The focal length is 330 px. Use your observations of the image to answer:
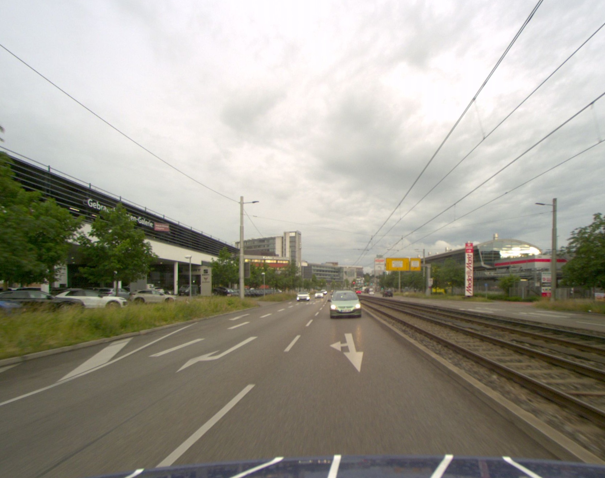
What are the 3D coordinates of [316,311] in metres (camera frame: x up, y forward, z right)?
(-5.51, 24.29, 1.14)

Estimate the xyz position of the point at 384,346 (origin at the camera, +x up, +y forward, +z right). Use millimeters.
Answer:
(-3042, 8828, 2366)

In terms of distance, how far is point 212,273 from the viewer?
5452cm

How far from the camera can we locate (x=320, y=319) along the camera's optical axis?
59.4ft

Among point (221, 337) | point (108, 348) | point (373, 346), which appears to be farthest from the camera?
point (221, 337)

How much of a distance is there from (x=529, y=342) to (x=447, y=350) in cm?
347

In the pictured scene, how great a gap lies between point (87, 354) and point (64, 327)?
202cm

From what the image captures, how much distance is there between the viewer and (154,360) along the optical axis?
343 inches

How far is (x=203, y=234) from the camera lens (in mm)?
72048

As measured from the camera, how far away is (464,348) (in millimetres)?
8421

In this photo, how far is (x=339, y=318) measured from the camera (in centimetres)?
1795

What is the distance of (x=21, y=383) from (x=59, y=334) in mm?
4730

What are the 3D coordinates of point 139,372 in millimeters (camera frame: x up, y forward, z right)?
(-2955, 7329, -3543)

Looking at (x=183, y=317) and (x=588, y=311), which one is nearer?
(x=183, y=317)

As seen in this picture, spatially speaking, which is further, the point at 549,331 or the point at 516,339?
the point at 549,331

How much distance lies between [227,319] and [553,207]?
113 ft

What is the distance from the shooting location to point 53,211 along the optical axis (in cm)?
2097

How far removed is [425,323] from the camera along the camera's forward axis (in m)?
15.1

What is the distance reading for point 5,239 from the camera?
34.8 feet

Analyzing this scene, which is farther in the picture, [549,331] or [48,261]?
[48,261]

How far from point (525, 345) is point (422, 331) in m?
4.36

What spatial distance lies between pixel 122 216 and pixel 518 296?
185 ft

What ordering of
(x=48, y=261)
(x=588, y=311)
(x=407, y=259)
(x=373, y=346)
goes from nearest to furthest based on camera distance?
(x=373, y=346) < (x=48, y=261) < (x=588, y=311) < (x=407, y=259)
